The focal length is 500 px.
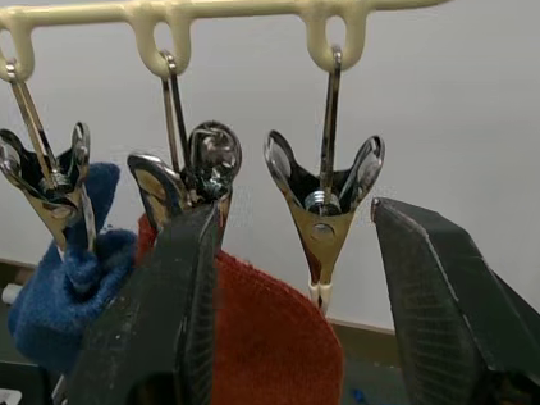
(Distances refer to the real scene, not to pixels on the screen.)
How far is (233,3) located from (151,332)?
0.400 feet

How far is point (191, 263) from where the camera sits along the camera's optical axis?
0.253 ft

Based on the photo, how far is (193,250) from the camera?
0.08m

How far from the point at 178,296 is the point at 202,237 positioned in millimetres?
15

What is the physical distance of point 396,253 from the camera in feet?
0.32

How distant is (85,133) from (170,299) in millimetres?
103

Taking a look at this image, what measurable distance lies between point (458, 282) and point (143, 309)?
0.04 metres

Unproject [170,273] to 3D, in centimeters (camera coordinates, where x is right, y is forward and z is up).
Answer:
(-1.5, 7.5, -1.1)

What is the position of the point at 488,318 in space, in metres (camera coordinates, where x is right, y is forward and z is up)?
(0.029, 0.068, -0.015)

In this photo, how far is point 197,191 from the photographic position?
0.553 ft

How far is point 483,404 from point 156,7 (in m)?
0.15

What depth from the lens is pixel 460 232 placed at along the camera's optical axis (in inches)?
3.28

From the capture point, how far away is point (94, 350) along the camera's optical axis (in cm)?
6.5

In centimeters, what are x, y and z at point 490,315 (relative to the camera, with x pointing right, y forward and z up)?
(2.9, 6.9, -1.5)

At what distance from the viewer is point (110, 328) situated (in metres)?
0.07

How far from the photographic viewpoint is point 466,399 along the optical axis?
0.07 m

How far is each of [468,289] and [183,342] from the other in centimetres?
4.0

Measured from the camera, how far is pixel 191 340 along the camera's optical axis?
0.07m
